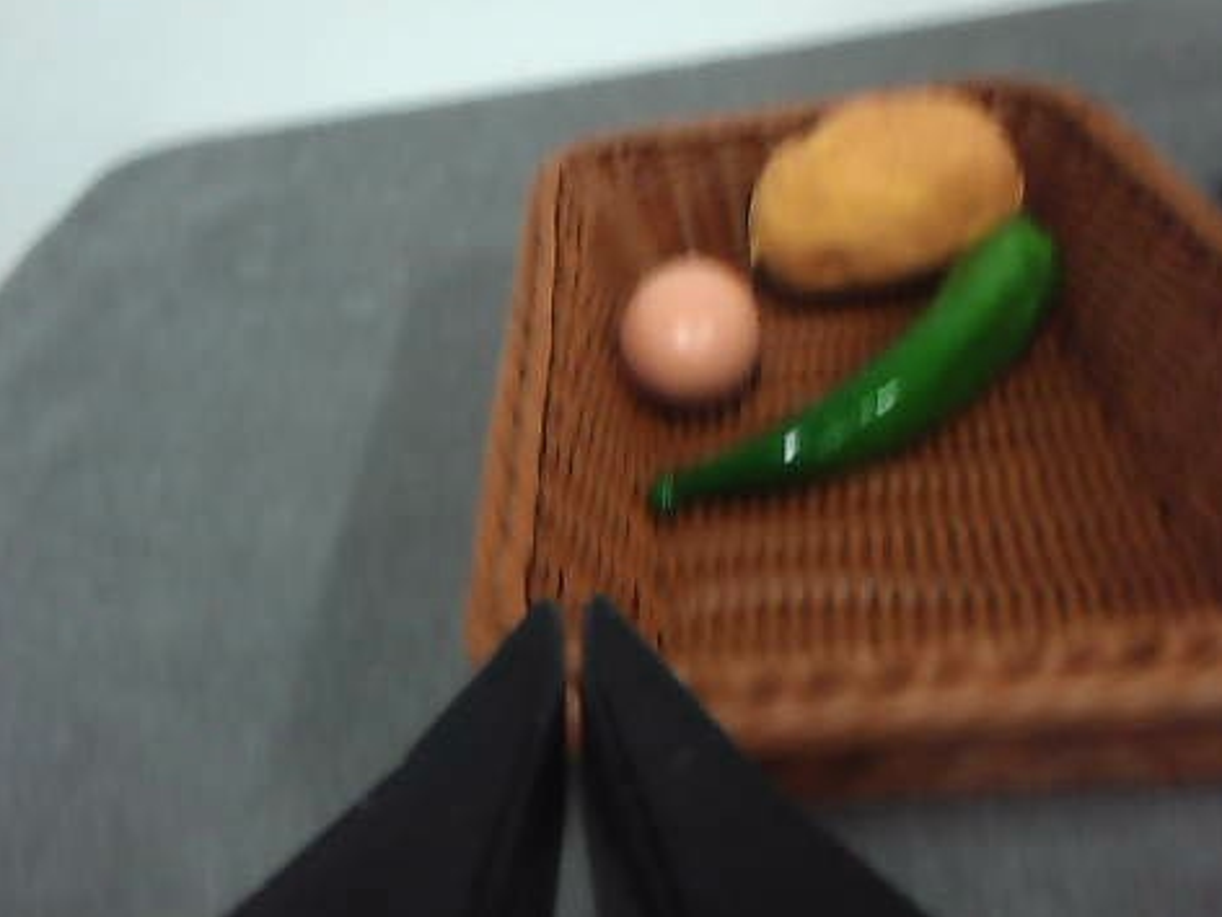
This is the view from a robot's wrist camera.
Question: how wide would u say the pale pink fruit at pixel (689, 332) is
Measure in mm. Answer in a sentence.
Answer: The pale pink fruit at pixel (689, 332) has a width of 43 millimetres.

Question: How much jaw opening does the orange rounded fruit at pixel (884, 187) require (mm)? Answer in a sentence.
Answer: To fit around the orange rounded fruit at pixel (884, 187), the fingers should spread 89 millimetres.

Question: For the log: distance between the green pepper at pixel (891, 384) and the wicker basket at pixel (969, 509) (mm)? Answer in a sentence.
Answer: In the real scene, the green pepper and the wicker basket are separated by 39 millimetres, point to point.

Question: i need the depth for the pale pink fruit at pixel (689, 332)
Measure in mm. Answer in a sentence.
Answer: The distance between the lens and the pale pink fruit at pixel (689, 332) is 347 millimetres.

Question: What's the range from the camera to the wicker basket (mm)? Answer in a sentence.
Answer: Along the camera's viewing axis, the wicker basket is 315 millimetres out.

